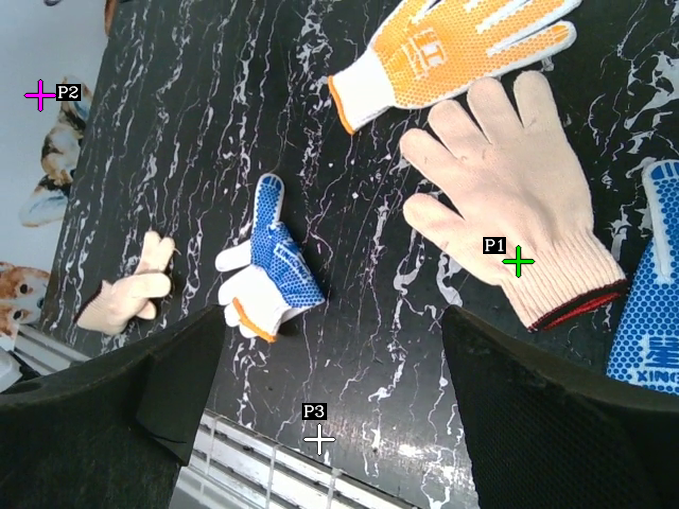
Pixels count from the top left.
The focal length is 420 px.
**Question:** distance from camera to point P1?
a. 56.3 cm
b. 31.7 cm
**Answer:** b.

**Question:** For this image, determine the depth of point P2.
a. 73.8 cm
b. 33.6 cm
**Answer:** a.

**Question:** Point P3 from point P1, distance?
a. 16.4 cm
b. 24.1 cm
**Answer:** b.

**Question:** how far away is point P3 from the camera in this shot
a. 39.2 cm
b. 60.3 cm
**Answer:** a.

